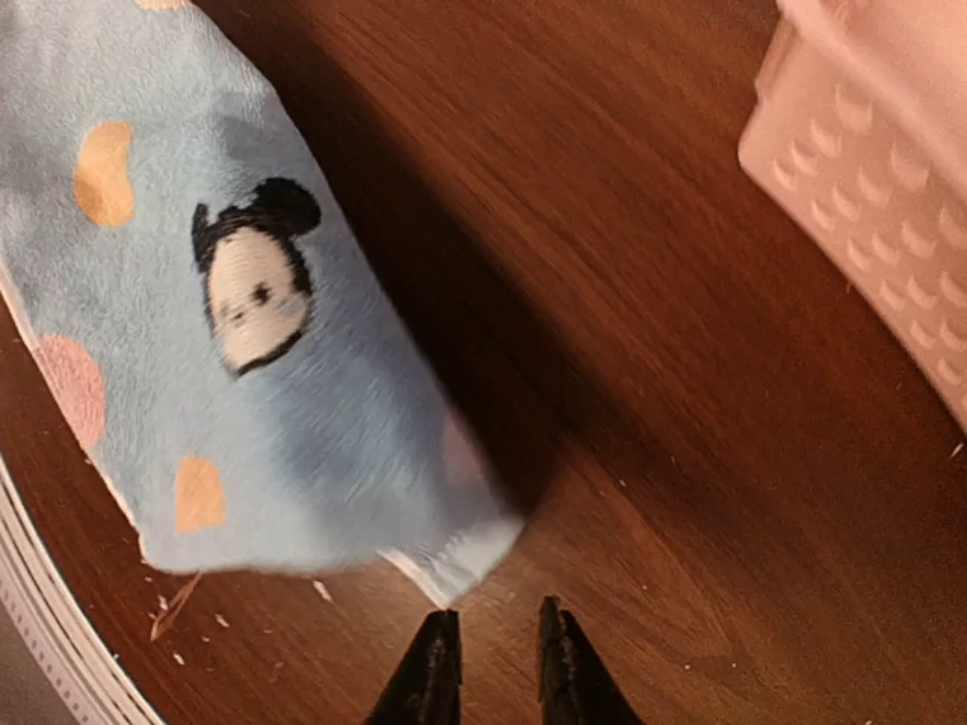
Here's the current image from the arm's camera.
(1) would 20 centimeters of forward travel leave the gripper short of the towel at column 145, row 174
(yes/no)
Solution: no
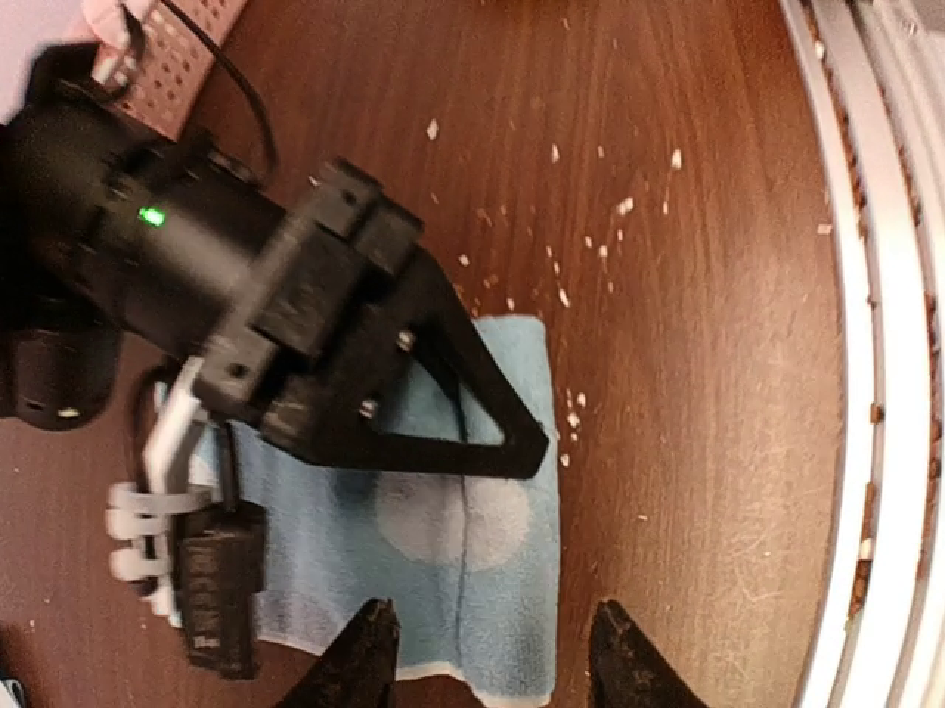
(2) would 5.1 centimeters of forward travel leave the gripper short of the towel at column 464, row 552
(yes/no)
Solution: yes
